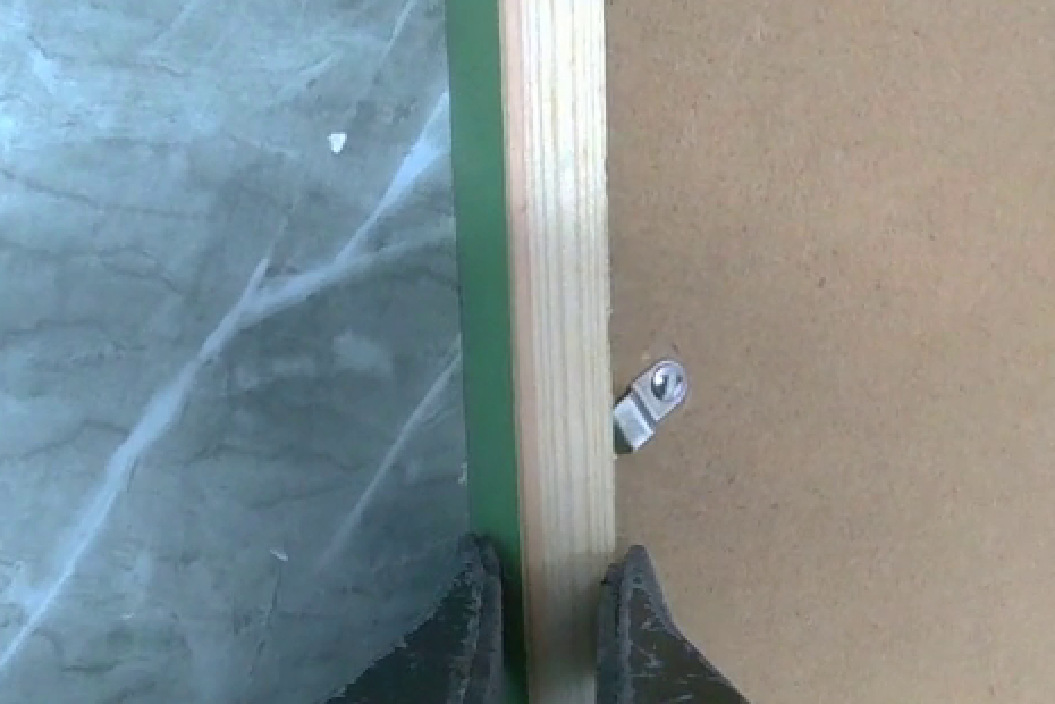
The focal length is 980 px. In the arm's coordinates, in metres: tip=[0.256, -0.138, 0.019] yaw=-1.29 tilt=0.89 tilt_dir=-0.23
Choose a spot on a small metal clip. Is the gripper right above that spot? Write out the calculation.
Small metal clip: at (659, 394)
Where the gripper would land: (547, 550)
Error right in the image ≈ 0.014 m
Error up in the image ≈ 0.025 m
Image right, in the arm's axes = (cos(yaw), sin(yaw)) = (cos(-1.29), sin(-1.29)) = (0.277, -0.961)
Image up, in the arm's axes = (-sin(yaw), cos(yaw)) = (0.961, 0.277)
Move = error right × image right + error up × image up = 0.014 × (0.277, -0.961) + 0.025 × (0.961, 0.277) = (0.028, -0.007) m
Goal = tip + move = (0.256, -0.138) + (0.028, -0.007) = (0.284, -0.145) m
Length of the move = √(0.028² + (-0.007)²) = 0.029 m
Lined up (within 0.02 m)? 0.029 ≥ 0.02, so no
